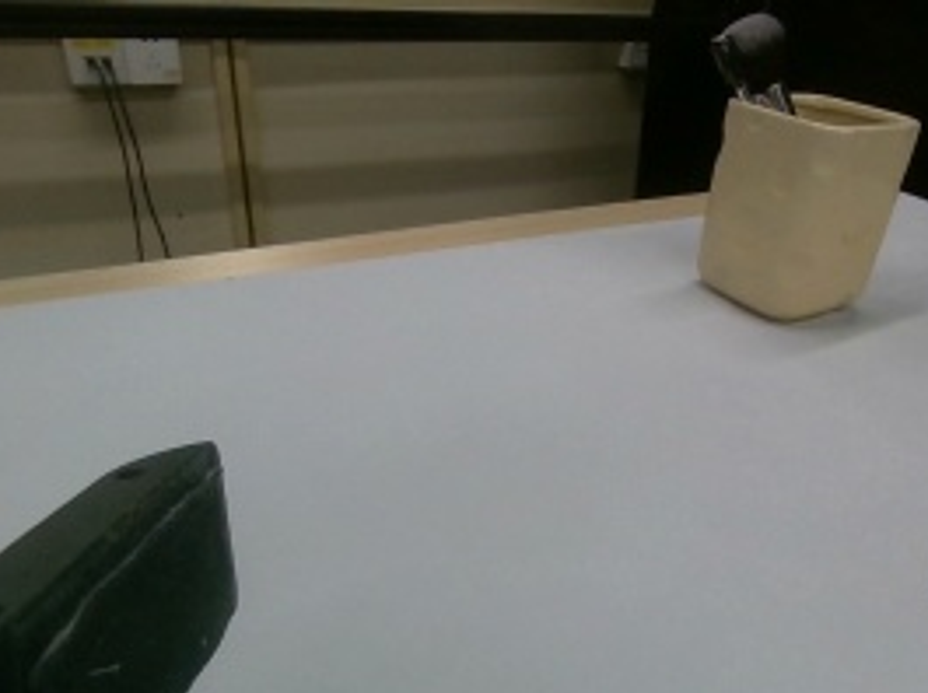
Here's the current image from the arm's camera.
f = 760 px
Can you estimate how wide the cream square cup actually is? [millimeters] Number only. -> 98
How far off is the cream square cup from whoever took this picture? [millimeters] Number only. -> 385
